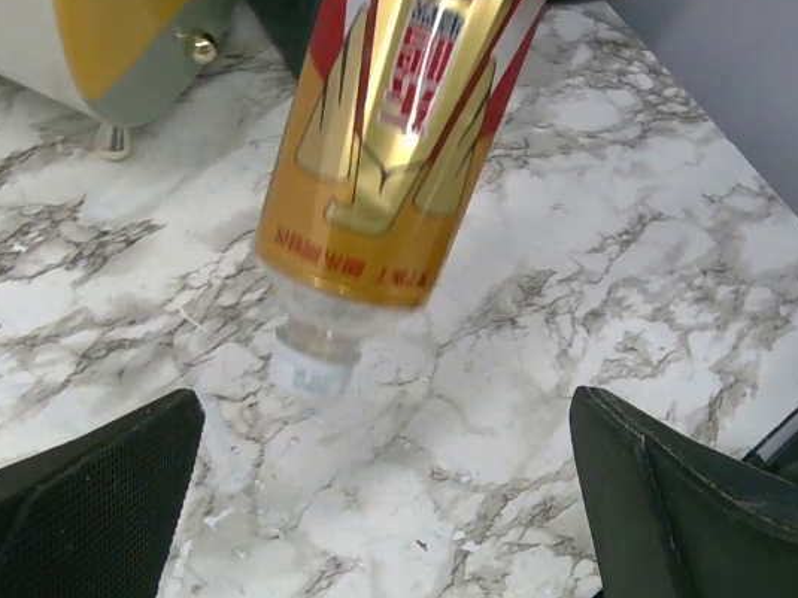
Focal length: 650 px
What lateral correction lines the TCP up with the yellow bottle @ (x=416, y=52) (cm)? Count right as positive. 0.8
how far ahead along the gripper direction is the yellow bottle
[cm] 9.5
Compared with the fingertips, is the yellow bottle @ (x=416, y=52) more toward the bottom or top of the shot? top
